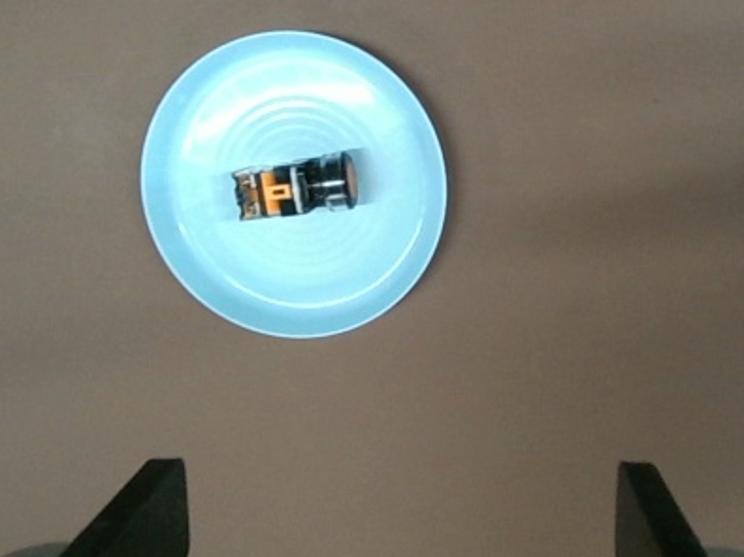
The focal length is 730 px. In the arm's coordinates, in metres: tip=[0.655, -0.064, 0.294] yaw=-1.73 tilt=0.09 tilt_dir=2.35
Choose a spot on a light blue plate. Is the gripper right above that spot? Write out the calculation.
Light blue plate: pixel (289, 95)
Where the gripper would land: (457, 249)
Offset right in the picture ≈ -0.099 m
Offset up in the picture ≈ 0.097 m
Picture right, in the arm's axes = (cos(yaw), sin(yaw)) = (cos(-1.73), sin(-1.73)) = (-0.159, -0.987)
Picture up, in the arm's axes = (-sin(yaw), cos(yaw)) = (0.987, -0.159)
Move = offset right × picture right + offset up × picture up = -0.099 × (-0.159, -0.987) + 0.097 × (0.987, -0.159) = (0.111, 0.082) m
Target = tip + move = (0.655, -0.064) + (0.111, 0.082) = (0.766, 0.018) m
Length of the move = √(0.111² + 0.082²) = 0.138 m
Lined up (within 0.02 m)? 0.138 ≥ 0.02, so no
